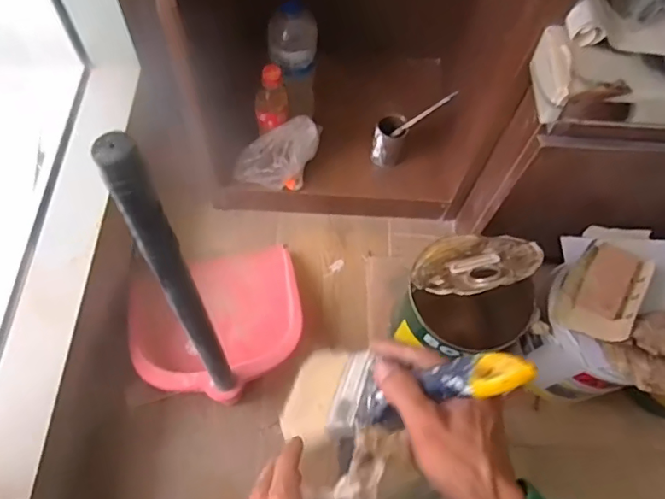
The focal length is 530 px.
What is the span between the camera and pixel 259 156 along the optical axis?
868mm

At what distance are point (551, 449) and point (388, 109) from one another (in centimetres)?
64.3

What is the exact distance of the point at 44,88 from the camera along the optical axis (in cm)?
139.2

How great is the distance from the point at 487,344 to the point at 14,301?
700 millimetres

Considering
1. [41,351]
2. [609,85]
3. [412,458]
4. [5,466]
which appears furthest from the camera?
[41,351]

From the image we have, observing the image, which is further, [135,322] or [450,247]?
[135,322]

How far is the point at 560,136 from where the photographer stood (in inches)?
24.92

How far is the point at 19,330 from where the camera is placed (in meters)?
0.70

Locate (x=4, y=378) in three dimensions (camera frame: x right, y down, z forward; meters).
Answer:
(-0.425, 0.166, 0.666)

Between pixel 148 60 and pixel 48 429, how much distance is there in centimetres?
59.1

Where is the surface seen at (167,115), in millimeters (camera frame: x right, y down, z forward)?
(-290, -235, 912)

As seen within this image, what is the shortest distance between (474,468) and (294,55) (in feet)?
2.15

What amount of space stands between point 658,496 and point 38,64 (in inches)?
64.02

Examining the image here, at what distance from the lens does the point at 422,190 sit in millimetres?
1051

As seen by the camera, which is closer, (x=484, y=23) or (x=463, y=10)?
(x=484, y=23)

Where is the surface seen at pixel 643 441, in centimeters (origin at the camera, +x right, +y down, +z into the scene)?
(46.4, 28.7, 83.2)

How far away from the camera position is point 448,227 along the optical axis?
3.264 ft

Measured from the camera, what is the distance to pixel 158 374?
75.9 centimetres

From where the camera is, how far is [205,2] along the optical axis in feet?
2.73

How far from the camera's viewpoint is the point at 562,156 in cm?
67.8

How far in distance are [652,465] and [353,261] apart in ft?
1.77

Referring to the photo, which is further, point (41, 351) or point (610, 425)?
point (610, 425)

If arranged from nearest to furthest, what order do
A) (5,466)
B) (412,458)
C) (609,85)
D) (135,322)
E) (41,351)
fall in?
(412,458) → (609,85) → (5,466) → (41,351) → (135,322)
